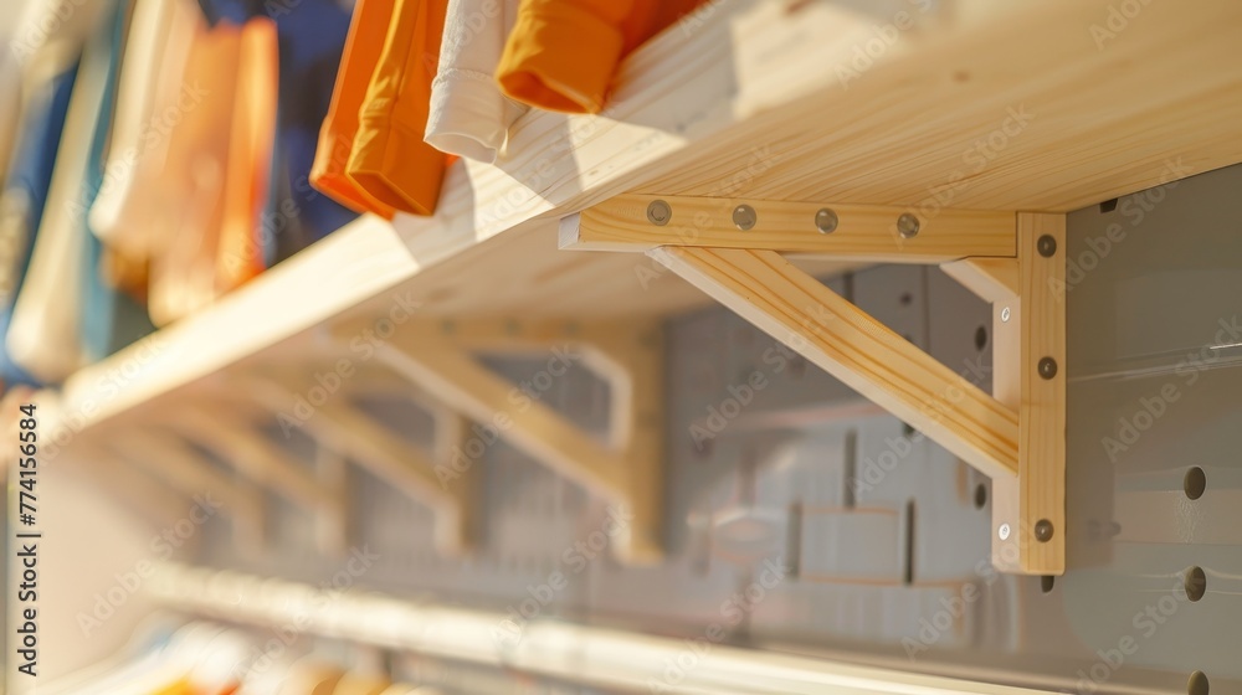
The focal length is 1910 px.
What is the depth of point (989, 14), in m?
0.68
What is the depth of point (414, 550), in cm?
191.4
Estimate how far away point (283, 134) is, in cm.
169.4
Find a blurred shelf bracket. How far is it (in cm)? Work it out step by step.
Pixel: (533, 417)
Edges: (334, 328), (662, 454)
Span in pixels = sqrt((662 - 334)**2 + (454 - 328)**2) = 351 px
True span ~ 27.0 cm
Distance = focal length * true span / span in pixels = 1910 * 27.0 / 351 = 146.9 cm
